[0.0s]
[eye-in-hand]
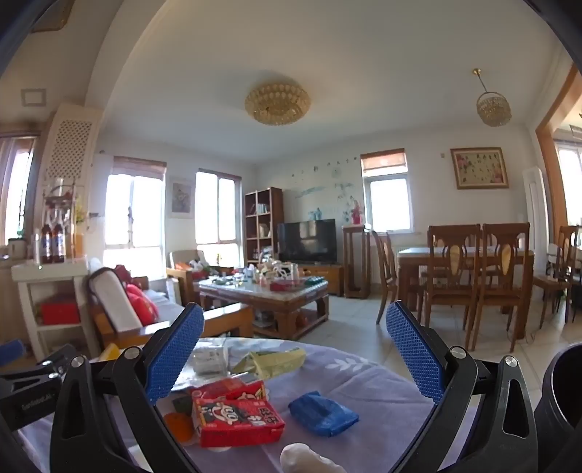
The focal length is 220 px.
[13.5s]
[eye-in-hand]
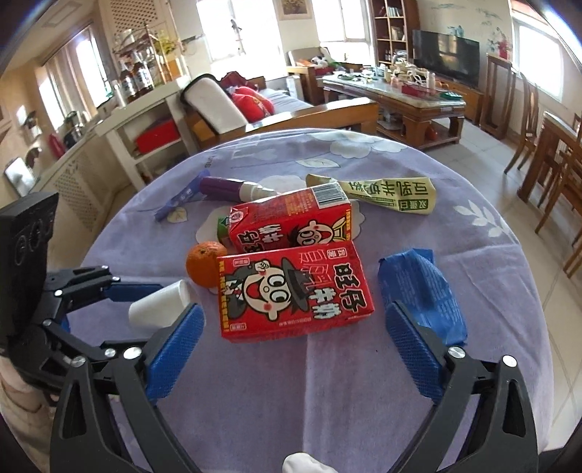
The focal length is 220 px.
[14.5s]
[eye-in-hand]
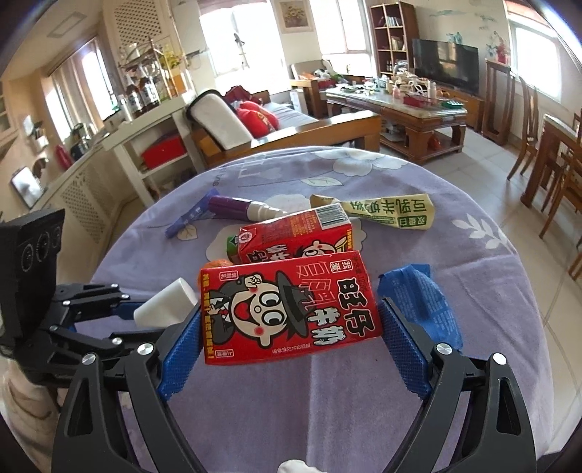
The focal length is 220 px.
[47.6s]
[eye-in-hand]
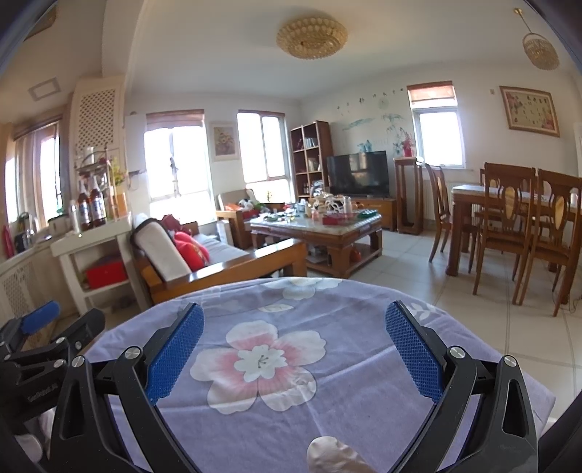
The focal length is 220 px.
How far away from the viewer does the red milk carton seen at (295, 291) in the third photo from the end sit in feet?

0.4

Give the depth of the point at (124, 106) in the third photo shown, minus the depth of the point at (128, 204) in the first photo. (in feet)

-6.7

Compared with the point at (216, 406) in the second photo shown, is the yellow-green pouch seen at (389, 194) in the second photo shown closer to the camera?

No.

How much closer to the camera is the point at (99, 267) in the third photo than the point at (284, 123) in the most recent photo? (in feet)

13.1

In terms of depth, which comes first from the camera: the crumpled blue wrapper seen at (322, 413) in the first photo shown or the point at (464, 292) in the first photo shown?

crumpled blue wrapper seen at (322, 413) in the first photo shown

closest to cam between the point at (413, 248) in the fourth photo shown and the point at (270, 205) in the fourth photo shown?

point at (413, 248) in the fourth photo shown

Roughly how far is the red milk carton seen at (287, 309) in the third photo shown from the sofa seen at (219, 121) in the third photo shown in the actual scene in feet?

3.1

